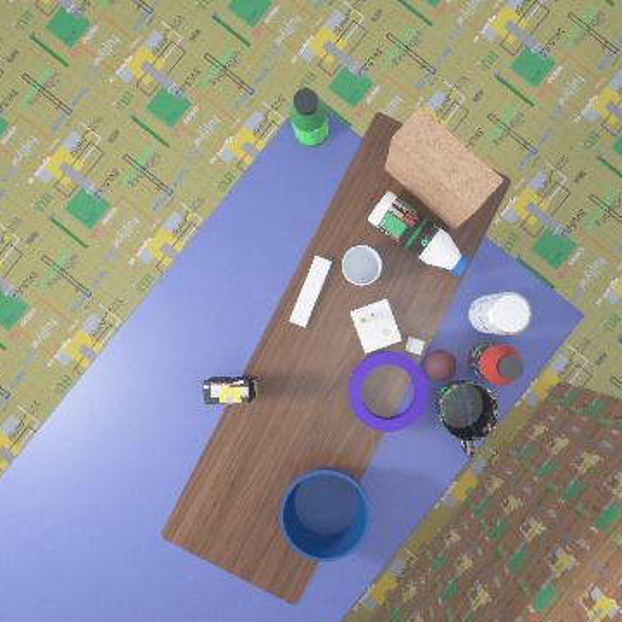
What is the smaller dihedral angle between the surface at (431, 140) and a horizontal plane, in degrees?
approximately 0°
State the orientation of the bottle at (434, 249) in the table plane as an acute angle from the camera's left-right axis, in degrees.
approximately 36°
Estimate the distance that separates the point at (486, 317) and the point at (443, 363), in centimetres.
approximately 11 cm
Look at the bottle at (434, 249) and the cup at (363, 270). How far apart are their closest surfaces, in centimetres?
approximately 3 cm
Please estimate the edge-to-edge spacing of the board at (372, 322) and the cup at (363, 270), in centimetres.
approximately 3 cm
